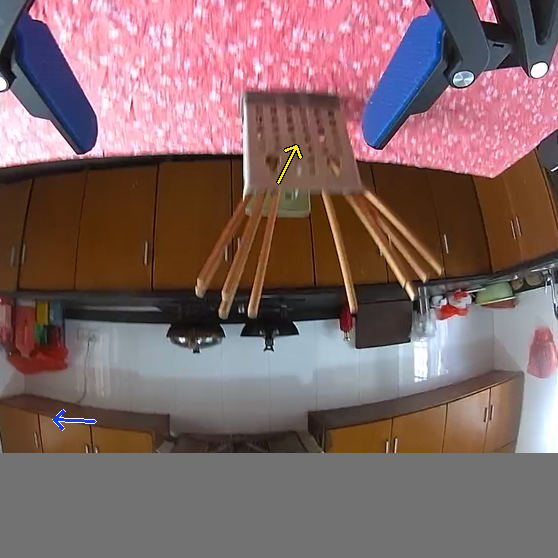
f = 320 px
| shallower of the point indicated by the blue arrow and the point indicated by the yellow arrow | the point indicated by the yellow arrow |
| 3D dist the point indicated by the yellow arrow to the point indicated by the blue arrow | 1947 mm |
